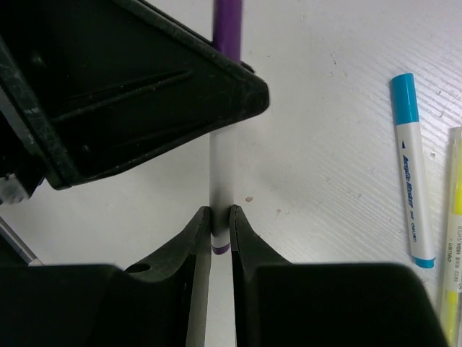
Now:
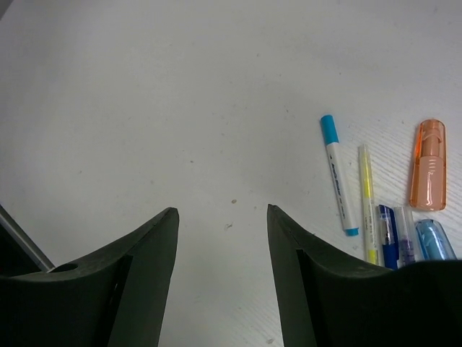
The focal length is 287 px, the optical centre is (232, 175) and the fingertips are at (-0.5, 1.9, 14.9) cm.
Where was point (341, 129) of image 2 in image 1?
[425, 96]
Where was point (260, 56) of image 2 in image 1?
out of view
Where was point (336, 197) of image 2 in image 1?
[405, 207]
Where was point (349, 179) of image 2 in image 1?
[428, 181]
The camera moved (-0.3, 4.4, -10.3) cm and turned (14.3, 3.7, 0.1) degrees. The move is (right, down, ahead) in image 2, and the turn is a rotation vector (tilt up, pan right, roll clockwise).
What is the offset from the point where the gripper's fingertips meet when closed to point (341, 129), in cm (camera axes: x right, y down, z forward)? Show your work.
Same point in image 1: (425, 96)
Lens distortion: small
Without the rotation = (425, 96) rotated by (-14.3, -3.7, -0.1) degrees = (393, 171)
Parallax in x = 393 - 341 = 52 px
Pixels from centre = 393 - 232 = 161 px
Depth = (focal length * move right - pixels from centre * move ahead) / parallax = (287 * (-0.3) - 161 * (-10.3)) / 52 = (-86.1 - (-1658.3)) / 52 = 1572.2 / 52 = 30.2 cm
Right of the camera = (x - centre x) * depth / focal length = (341 - 232) * 30.2 / 287 = 11.5 cm
Down from the camera = (y - centre y) * depth / focal length = (129 - 175) * 30.2 / 287 = -4.8 cm
From the fingertips = (right, down, depth) - fingertips = (11.5, -4.8, 30.2) - (-0.5, 1.9, 14.9) = (12.0, -6.7, 15.3) cm
If I closed now, would that point be between the fingertips? no
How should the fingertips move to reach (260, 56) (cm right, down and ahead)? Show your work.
Same point in image 1: out of view, so can't triangulate
Depth ≈ 33.3 cm
Right of the camera ≈ 3.4 cm
Down from the camera ≈ -13.9 cm
From the fingertips = (right, down, depth) - fingertips = (3.4, -13.9, 33.3) - (-0.5, 1.9, 14.9) = (3.9, -15.8, 18.4) cm
If I closed now, would that point be between the fingertips? no
